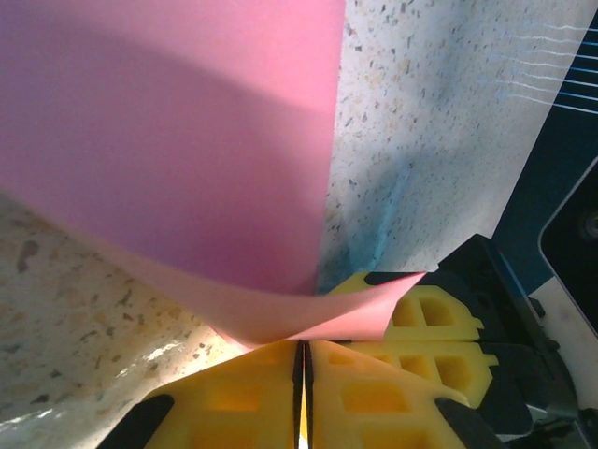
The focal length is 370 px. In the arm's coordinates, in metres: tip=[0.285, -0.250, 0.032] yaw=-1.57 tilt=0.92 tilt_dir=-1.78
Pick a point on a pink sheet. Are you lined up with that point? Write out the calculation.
Pink sheet: at (166, 125)
Where the gripper would land, going straight down: (268, 333)
Offset right in the picture ≈ -0.011 m
Offset up in the picture ≈ 0.060 m
Picture right, in the arm's axes = (cos(yaw), sin(yaw)) = (cos(-1.57), sin(-1.57)) = (0.001, -1.000)
Picture up, in the arm's axes = (-sin(yaw), cos(yaw)) = (1.000, 0.001)
Move = offset right · picture right + offset up · picture up = -0.011 · (0.001, -1.000) + 0.060 · (1.000, 0.001) = (0.060, 0.011) m
New position = tip + move = (0.285, -0.250) + (0.060, 0.011) = (0.345, -0.239) m
Length of the move = √(0.060² + 0.011²) = 0.061 m
Lined up (within 0.02 m)? 0.061 ≥ 0.02, so no
